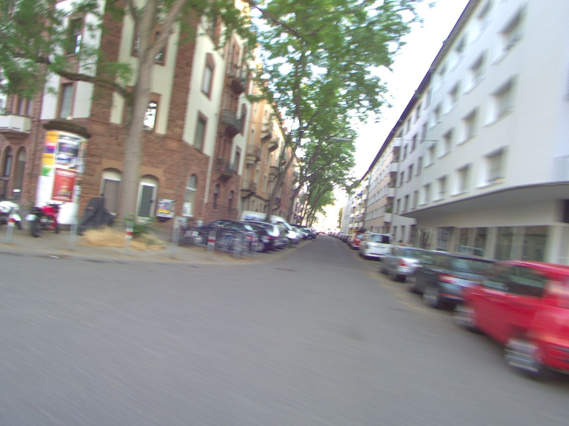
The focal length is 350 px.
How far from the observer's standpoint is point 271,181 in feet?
165

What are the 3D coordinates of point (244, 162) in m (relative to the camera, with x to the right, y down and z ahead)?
(-4.08, -4.94, 35.73)

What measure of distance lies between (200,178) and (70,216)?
452 inches

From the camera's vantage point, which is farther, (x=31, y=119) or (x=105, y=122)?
(x=31, y=119)

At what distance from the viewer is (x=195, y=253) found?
45.6 ft

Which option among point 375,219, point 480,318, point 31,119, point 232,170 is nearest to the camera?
point 480,318

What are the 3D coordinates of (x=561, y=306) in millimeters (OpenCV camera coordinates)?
(3529, 1151, 4575)

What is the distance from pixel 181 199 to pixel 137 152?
29.9ft

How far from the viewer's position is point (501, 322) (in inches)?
220

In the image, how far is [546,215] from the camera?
1115cm

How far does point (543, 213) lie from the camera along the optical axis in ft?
37.2

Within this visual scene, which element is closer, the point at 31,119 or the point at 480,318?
the point at 480,318

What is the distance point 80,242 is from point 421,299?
1096 centimetres

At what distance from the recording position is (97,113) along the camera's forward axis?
18.8m

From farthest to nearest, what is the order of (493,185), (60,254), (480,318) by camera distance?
(493,185) → (60,254) → (480,318)

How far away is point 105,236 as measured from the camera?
474 inches

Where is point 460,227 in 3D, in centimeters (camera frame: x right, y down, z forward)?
(902, 72, 1840)

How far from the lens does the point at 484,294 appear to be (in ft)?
21.1

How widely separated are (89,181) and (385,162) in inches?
1668

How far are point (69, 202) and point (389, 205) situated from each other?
3680cm

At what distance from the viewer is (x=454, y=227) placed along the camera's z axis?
19.5m

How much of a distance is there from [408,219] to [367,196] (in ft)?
137
